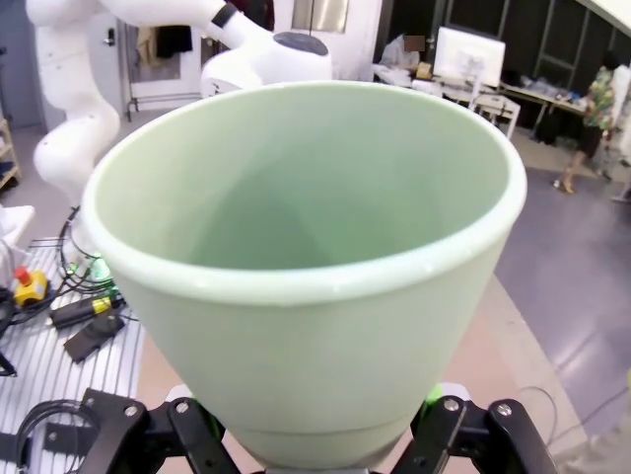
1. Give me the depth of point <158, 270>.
It's roughly 45 millimetres from the lens.
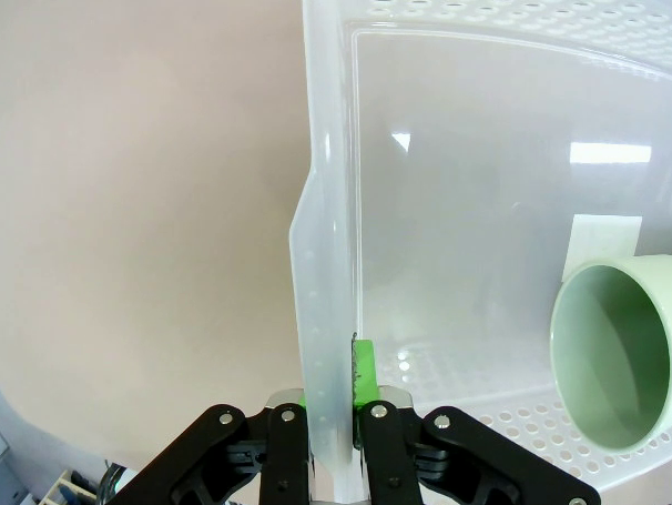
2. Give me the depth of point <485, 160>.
It's roughly 188 millimetres from the lens.
